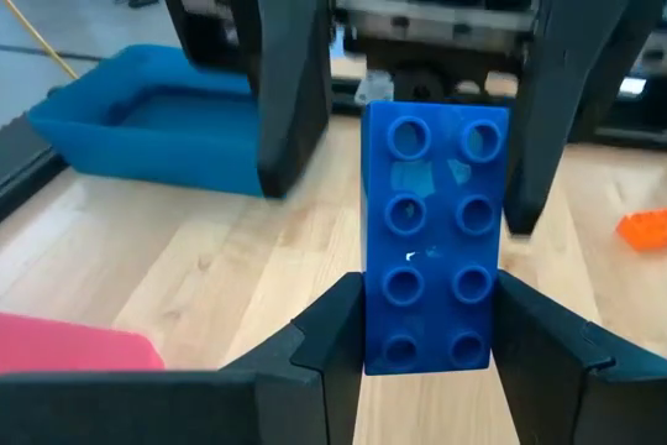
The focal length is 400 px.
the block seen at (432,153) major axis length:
6.5 cm
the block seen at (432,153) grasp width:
3.3 cm
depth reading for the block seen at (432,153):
9.3 cm
